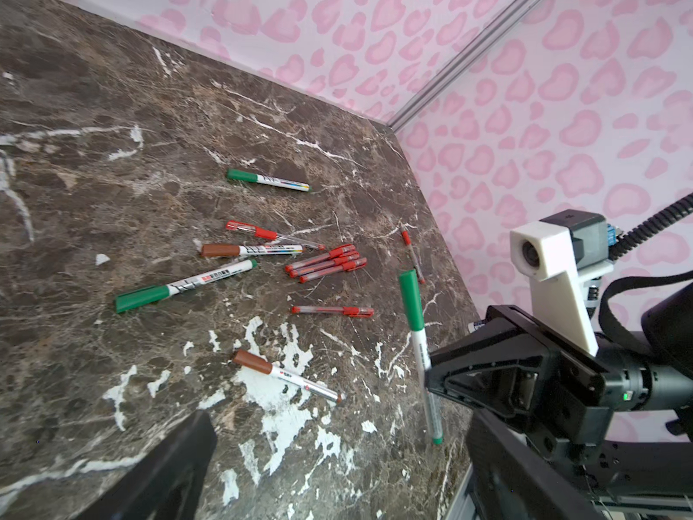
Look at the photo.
Q1. Which lies at the greater depth: the spot at (608, 217) or the green-capped marker at (184, 288)?
A1. The spot at (608, 217)

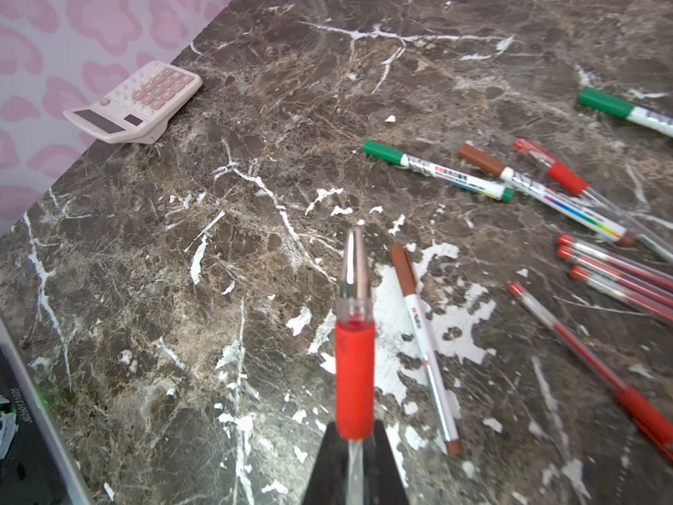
Q2. Which lies at the greater depth: the brown-capped marker at (424, 345) or the spot at (72, 419)?
A2. The spot at (72, 419)

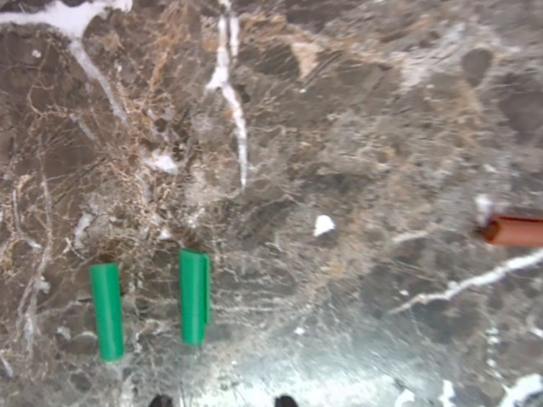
Q3. Which lies at the greater depth: the spot at (19, 192) or the spot at (481, 298)?
A3. The spot at (481, 298)

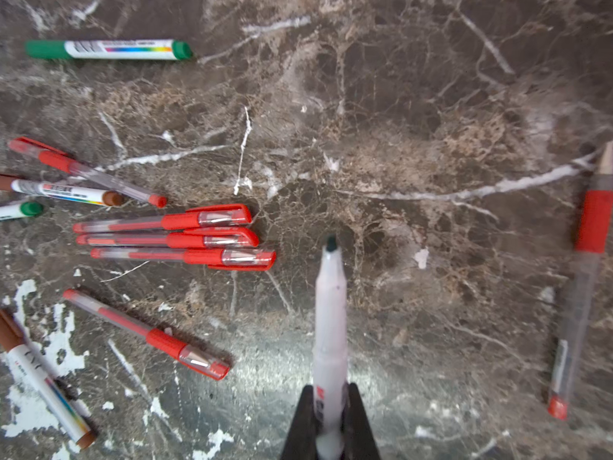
Q4. Which lies at the greater depth: the uncapped marker at (330, 311) or the spot at (251, 19)?
A4. The spot at (251, 19)

